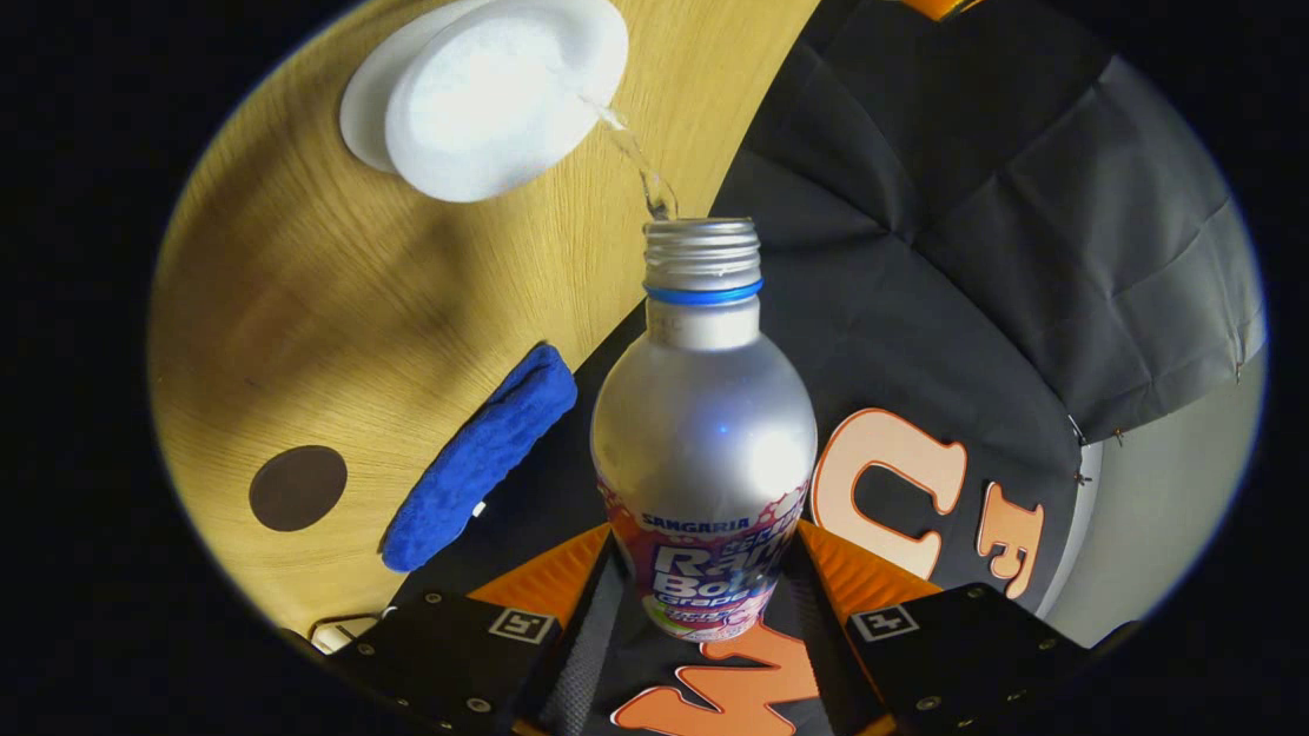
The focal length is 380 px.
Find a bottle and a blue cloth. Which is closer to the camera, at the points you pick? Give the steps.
Bottle: pixel (703, 422), depth ≈ 7.3 cm
Blue cloth: pixel (531, 398), depth ≈ 32.5 cm
Depths: 7.3 < 32.5
Closer: bottle
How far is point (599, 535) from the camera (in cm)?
11.6
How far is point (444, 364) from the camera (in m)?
0.22
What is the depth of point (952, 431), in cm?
54.0
